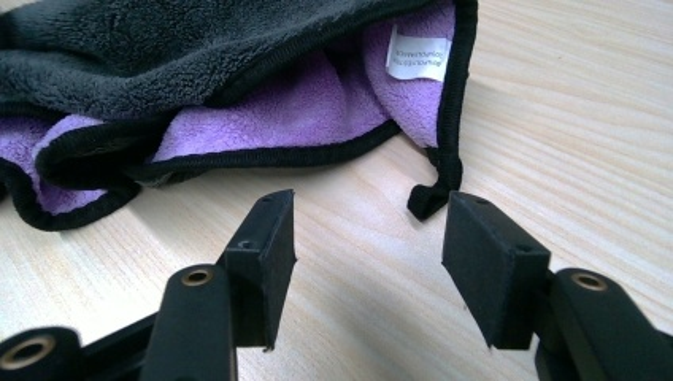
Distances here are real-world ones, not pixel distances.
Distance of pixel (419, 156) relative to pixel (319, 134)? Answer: 0.050 m
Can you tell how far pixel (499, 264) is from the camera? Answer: 0.072 m
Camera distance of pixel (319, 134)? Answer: 0.161 m
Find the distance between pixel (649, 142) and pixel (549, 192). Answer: 0.062 m
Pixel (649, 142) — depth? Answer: 0.165 m
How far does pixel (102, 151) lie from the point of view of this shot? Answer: 0.151 m
